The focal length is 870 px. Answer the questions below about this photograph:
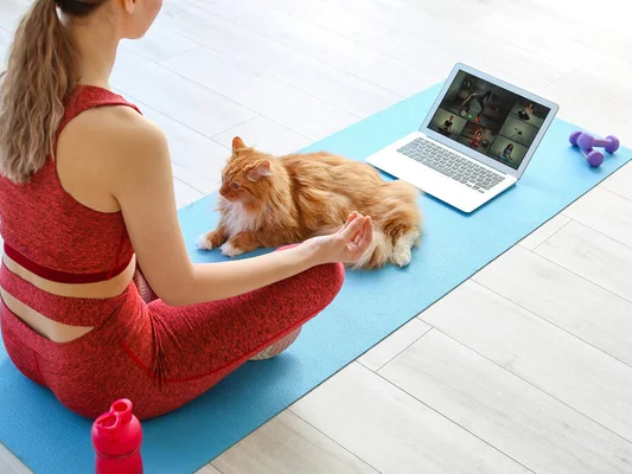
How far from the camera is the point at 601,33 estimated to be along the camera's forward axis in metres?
3.57

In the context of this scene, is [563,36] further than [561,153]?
Yes

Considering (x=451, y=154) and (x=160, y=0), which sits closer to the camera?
(x=160, y=0)

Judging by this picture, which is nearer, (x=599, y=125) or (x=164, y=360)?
(x=164, y=360)

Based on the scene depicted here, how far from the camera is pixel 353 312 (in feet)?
6.69

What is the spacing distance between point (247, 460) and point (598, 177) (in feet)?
5.01

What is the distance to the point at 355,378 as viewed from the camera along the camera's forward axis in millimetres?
1864

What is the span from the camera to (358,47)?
329 cm

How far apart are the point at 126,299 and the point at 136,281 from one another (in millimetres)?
266

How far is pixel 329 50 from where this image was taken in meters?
3.25

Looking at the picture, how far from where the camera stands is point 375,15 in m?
3.55

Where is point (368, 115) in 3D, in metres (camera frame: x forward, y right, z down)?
(2.87, 0.17, -0.40)

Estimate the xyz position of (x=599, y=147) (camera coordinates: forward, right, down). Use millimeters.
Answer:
(2775, 908, -287)

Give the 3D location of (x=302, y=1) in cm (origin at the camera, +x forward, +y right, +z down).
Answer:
(359, -5, -97)

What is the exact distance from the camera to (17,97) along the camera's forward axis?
1286 mm

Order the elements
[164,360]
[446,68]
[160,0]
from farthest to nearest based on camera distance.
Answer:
[446,68] → [164,360] → [160,0]

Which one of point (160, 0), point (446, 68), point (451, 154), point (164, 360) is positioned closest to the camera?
point (160, 0)

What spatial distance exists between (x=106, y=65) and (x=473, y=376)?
1045 mm

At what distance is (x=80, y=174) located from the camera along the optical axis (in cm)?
130

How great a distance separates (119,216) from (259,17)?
2.22 metres

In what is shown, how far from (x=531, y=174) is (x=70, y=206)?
1655 millimetres

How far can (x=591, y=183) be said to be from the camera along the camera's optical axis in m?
2.61

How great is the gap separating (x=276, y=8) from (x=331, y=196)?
1.58 metres
